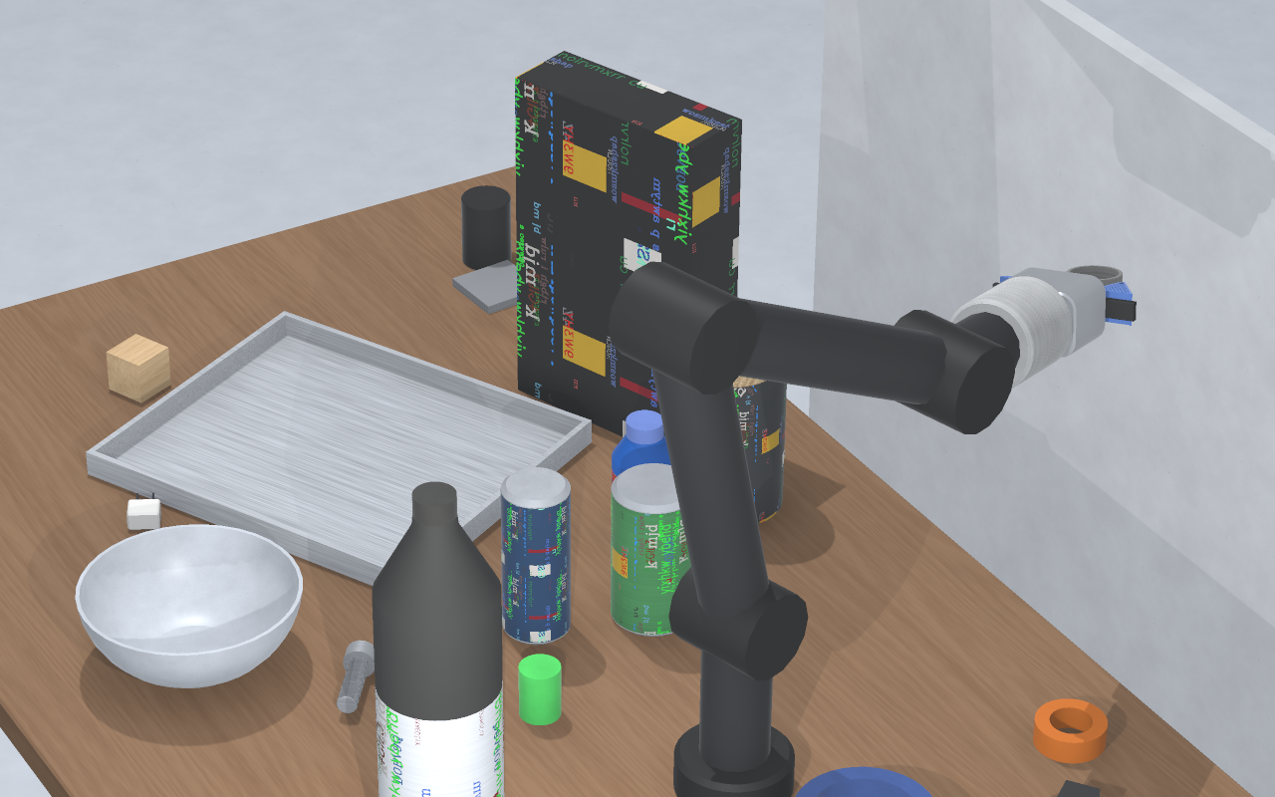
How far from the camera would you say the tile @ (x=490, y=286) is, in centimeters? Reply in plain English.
331 cm.
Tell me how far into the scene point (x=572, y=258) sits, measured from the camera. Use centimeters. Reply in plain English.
Roughly 307 cm from the viewpoint.
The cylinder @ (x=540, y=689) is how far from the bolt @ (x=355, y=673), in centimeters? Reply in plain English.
15 cm
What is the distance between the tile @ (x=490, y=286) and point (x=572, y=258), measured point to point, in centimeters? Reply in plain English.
Close to 26 cm.
